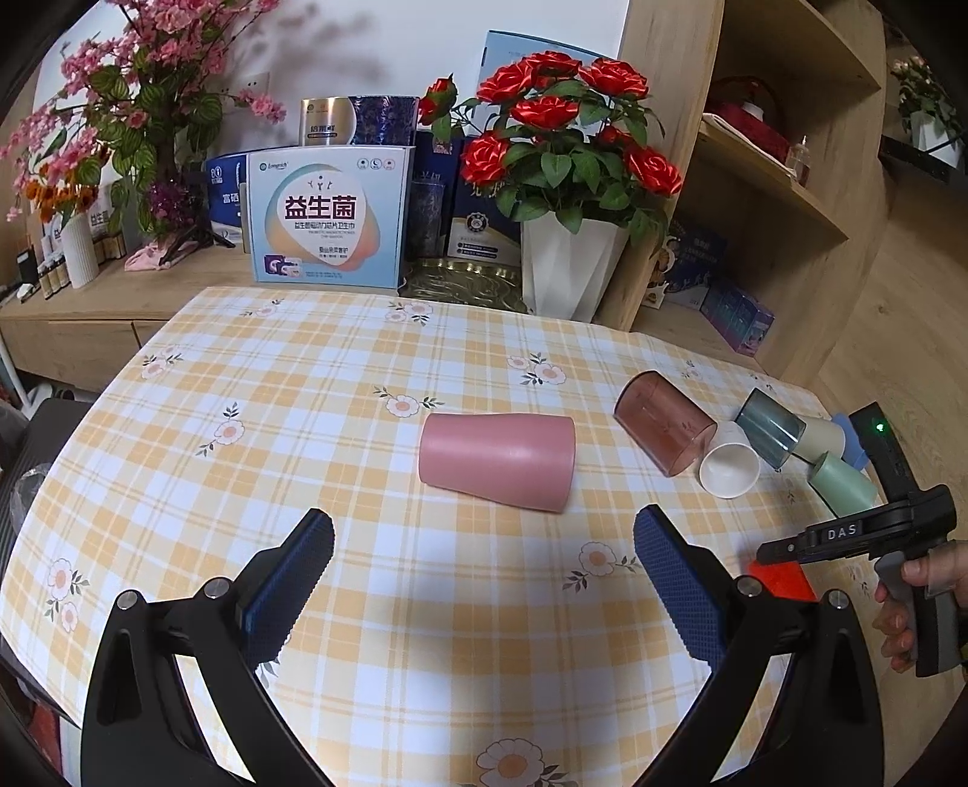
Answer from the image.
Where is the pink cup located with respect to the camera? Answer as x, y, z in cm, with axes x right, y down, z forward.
(1.1, 3.8, 24.5)

